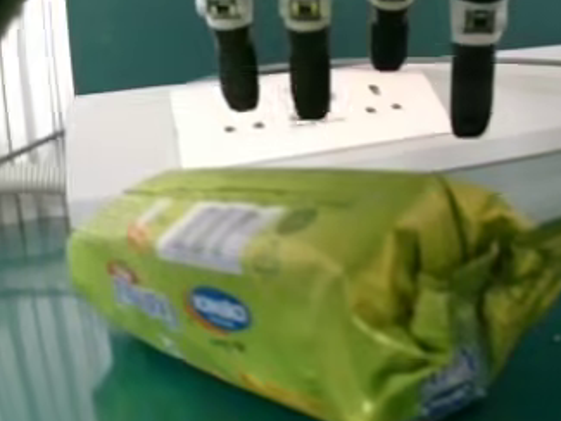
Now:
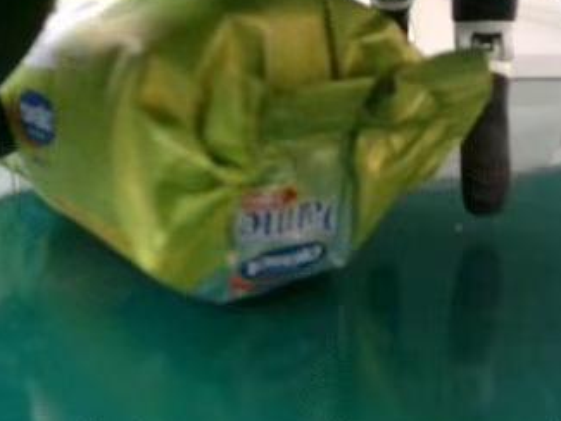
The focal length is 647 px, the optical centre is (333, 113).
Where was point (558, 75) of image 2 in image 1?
out of view
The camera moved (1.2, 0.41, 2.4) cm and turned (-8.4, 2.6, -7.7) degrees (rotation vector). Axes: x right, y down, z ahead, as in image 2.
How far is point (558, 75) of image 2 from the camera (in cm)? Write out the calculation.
In image 1: out of view, so can't triangulate
Depth by eye ≈ 54.5 cm
